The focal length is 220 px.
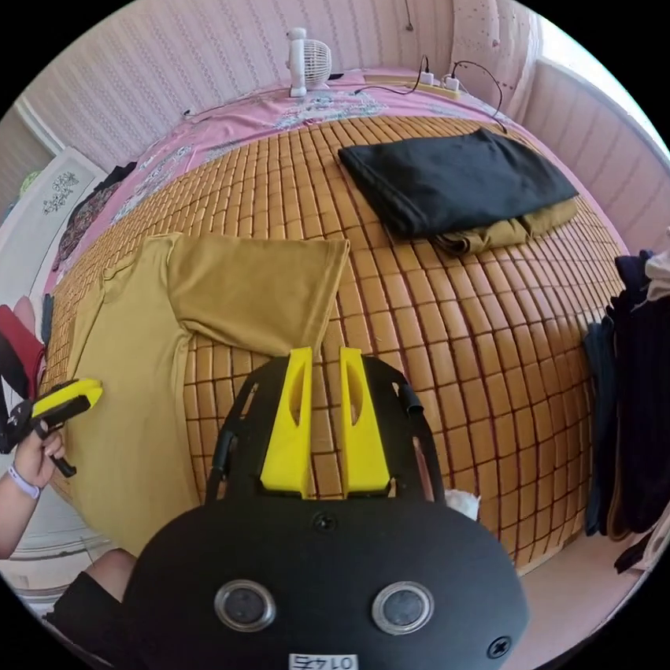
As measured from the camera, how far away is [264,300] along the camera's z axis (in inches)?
10.06

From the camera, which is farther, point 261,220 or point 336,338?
point 261,220

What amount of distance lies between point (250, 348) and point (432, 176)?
32.3cm

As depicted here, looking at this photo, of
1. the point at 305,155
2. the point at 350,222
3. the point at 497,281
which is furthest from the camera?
the point at 305,155

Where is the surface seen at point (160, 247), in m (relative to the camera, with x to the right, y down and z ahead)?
(-0.343, -0.179, 0.335)

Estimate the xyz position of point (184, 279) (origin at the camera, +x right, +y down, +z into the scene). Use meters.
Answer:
(-0.235, -0.090, 0.293)

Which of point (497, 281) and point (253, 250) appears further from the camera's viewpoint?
point (253, 250)

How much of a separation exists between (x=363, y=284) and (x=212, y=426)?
0.770 feet

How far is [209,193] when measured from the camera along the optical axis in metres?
0.366

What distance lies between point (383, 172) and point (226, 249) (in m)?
0.260

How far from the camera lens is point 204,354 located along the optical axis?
0.242 metres

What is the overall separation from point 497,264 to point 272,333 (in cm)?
29.2

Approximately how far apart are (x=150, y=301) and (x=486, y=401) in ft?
1.637

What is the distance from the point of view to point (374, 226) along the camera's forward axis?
0.271m

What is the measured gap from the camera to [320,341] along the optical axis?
227 mm

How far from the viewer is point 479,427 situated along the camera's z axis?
7.03 inches

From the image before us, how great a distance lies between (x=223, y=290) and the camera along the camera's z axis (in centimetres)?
27.1

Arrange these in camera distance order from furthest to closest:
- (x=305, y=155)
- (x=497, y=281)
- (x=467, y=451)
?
1. (x=305, y=155)
2. (x=497, y=281)
3. (x=467, y=451)

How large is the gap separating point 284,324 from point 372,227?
0.171 metres

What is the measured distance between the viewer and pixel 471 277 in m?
0.229

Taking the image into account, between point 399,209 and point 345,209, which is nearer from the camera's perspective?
point 399,209

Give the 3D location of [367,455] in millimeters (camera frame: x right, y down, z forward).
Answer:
(10, 38, 63)

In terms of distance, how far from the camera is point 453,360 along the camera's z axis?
8.03 inches
